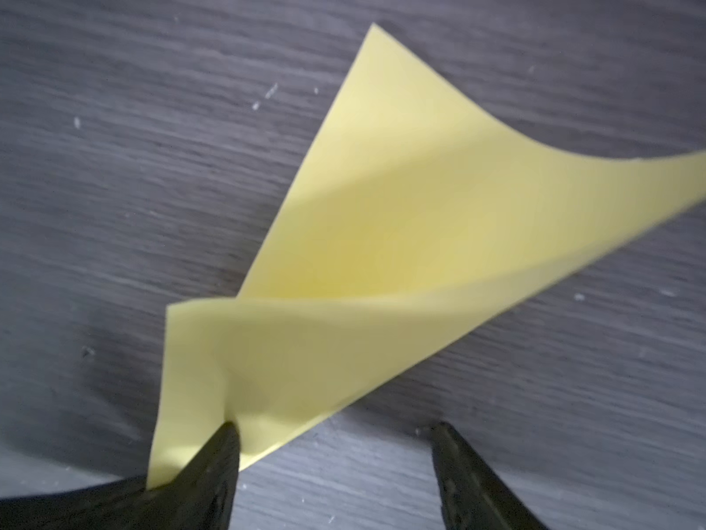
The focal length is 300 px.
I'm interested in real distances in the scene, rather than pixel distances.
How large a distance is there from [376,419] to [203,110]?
3.97 inches

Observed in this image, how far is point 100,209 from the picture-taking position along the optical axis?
3.46 inches

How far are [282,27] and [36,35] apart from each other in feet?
0.232

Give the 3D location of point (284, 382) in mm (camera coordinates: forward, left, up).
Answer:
(95, 22, -35)

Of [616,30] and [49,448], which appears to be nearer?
[616,30]

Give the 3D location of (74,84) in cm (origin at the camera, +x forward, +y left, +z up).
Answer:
(8.1, 7.9, 4.8)

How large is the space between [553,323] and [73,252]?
5.83 inches

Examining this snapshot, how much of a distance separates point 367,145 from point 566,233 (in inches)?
2.25

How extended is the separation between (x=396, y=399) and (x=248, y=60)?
0.101 metres

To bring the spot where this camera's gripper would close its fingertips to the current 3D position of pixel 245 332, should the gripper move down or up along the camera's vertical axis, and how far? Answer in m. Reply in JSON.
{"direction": "up", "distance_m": 0.031}

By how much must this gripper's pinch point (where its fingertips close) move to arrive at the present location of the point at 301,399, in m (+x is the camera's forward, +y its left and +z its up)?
(0.002, 0.011, 0.010)

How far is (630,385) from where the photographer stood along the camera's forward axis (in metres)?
0.089

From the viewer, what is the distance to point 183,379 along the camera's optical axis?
0.321 ft

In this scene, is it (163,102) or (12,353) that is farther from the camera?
(12,353)

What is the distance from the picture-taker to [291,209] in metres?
0.084

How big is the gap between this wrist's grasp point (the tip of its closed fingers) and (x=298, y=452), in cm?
1.7

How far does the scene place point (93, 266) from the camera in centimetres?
9.2

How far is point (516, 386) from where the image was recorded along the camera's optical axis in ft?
0.300

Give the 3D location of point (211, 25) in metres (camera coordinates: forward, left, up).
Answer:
(0.076, 0.037, 0.059)

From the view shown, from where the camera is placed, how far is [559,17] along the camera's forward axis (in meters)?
0.072

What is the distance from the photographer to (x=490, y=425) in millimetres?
94

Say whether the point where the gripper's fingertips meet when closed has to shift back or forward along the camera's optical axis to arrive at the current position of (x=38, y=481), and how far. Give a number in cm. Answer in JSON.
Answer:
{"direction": "forward", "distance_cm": 1.9}

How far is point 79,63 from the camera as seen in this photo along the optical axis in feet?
0.262

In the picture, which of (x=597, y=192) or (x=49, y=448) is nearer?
(x=597, y=192)

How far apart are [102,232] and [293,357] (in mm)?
70
